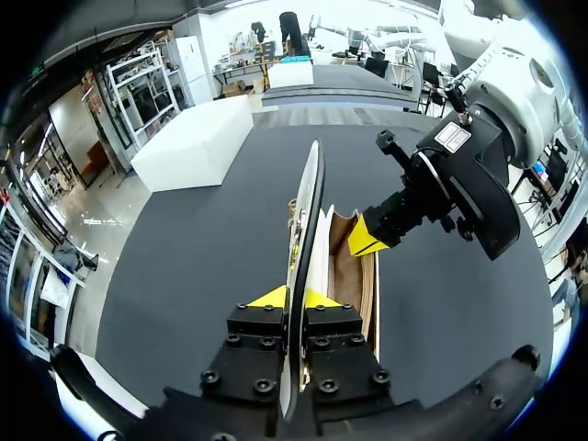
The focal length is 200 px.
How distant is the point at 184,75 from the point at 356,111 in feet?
13.806

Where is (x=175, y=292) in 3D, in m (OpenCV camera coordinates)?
(-0.239, 0.149, 0.322)

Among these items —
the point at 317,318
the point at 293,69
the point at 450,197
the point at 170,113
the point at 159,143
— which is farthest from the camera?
the point at 170,113

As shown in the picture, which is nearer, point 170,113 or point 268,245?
point 268,245

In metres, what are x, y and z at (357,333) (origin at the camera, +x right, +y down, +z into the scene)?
(0.028, 0.051, 0.072)

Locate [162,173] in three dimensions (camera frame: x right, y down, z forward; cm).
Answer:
(-40.3, -14.1, 48.7)

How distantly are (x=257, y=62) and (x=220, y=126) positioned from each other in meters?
5.095

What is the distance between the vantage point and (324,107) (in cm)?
82.4

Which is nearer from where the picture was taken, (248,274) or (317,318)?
(317,318)

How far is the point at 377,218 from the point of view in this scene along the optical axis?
169 millimetres

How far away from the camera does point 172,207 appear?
48.3 centimetres

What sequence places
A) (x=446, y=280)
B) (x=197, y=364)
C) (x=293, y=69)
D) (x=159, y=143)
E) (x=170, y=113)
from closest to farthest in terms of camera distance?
(x=197, y=364) → (x=446, y=280) → (x=159, y=143) → (x=293, y=69) → (x=170, y=113)

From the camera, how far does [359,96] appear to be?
3.195 ft

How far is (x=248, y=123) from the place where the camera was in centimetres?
69.1

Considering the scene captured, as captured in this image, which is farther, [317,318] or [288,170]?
[288,170]

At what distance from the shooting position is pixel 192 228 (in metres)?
0.424

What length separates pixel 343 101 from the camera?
102.3 cm

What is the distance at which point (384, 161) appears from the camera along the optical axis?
1.683ft

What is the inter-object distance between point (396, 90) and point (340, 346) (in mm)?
1646

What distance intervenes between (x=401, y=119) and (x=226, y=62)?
211.62 inches

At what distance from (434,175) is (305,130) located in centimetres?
63.6

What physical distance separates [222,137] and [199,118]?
0.144 metres

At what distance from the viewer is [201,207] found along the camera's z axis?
46.7 cm
